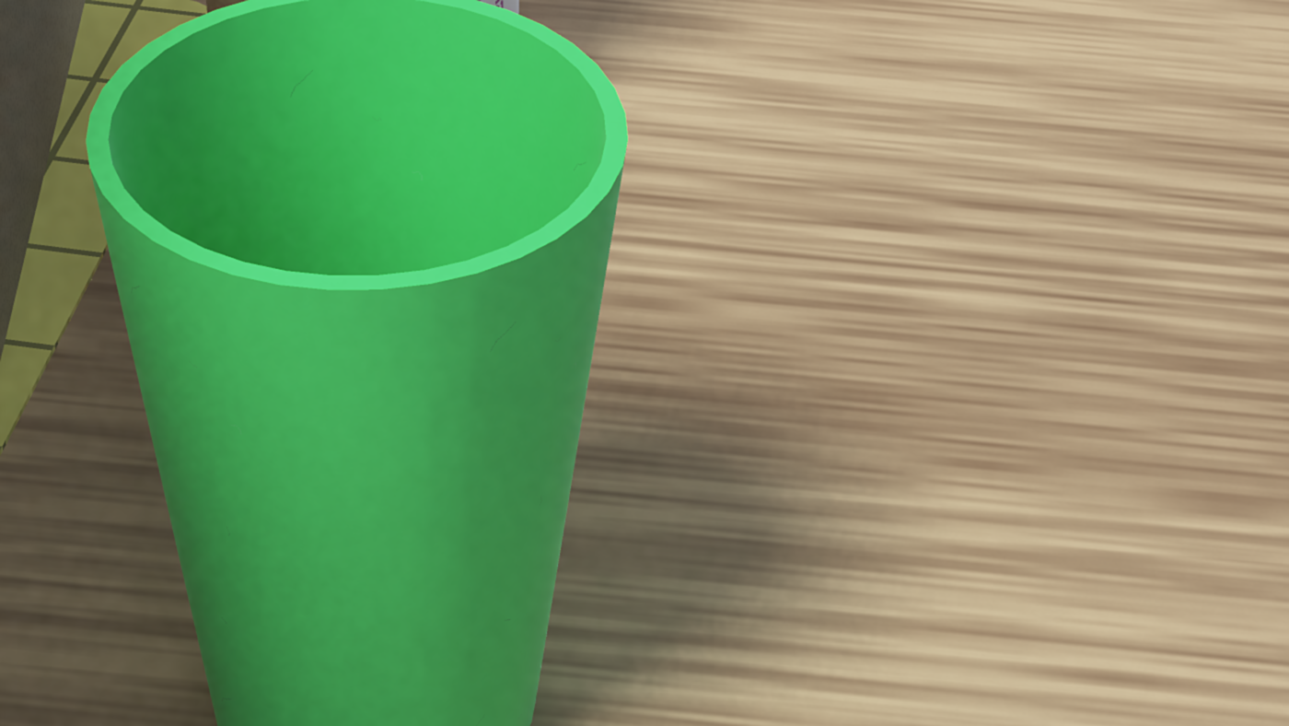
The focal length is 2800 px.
- Find the distance between the spot at pixel (144, 418) and the cup at (363, 399). In mm, please. No need to be exact. Just the number.
= 146
- What's the distance between the spot at pixel (472, 679) and the spot at pixel (401, 580) (mm)? No need to be exact. Just the number.
= 29
- Give me the direct distance from the spot at pixel (482, 687) to the spot at pixel (368, 648). In mm, please. No need to be exact. Just the number.
= 24
- What distance is there between the spot at pixel (429, 679) and the spot at pixel (479, 309) (mm)? No need to be exact. Just the number.
= 74
- depth check: the spot at pixel (429, 679) vs the spot at pixel (144, 418), which is farther
= spot at pixel (144, 418)
- What's the distance to the cup at (363, 399) from the camera position (mm)? No need to be exact. Just the number.
= 372
- What is the depth value of the spot at pixel (368, 648) (mm)? No need to be exact. Just the number.
= 408
- Where along the depth axis is the spot at pixel (472, 679), counting from the camera (mm)? No need to be exact. Just the number.
= 422
